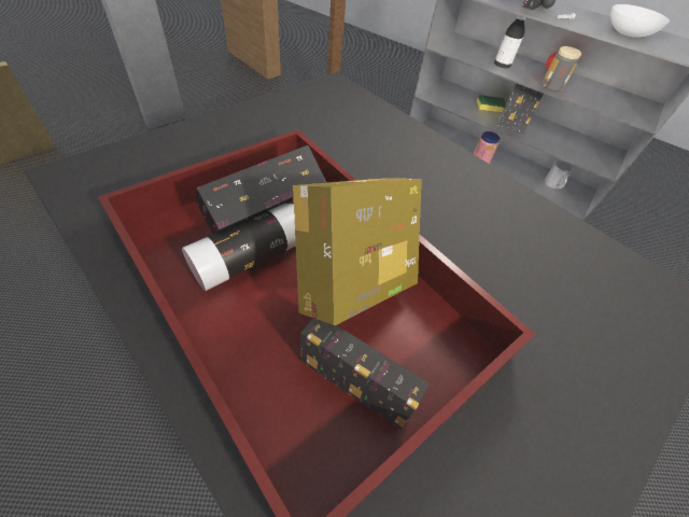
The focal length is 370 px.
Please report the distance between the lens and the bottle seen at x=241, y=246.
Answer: Its depth is about 23.0 inches.
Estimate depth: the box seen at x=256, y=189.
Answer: Approximately 23.8 inches.
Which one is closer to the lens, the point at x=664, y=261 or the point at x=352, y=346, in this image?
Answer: The point at x=352, y=346, by the look of it.
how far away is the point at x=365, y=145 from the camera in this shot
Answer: Looks like 36.0 inches.
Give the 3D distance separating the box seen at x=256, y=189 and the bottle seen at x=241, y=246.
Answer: Just about 3.8 inches.
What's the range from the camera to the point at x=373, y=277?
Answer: It's about 19.9 inches away.
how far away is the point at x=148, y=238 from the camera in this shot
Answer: Estimated at 26.2 inches.
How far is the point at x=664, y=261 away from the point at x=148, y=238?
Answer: About 90.2 inches.
